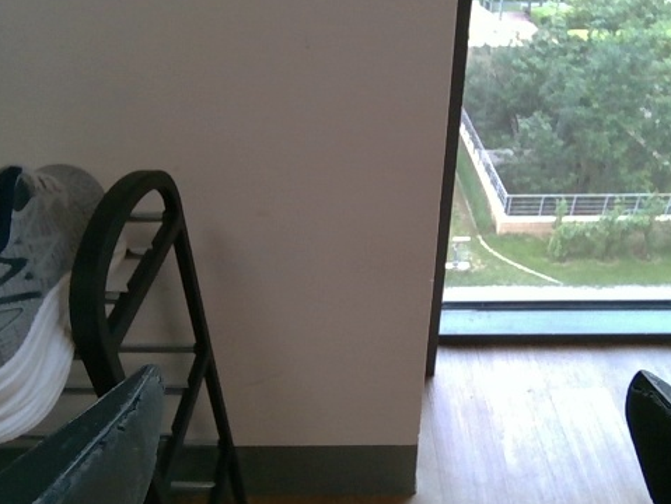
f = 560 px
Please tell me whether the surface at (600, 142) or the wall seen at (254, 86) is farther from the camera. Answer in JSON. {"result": "surface at (600, 142)"}
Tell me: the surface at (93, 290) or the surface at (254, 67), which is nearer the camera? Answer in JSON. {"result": "surface at (93, 290)"}
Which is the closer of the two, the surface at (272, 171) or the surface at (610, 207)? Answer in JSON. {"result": "surface at (272, 171)"}
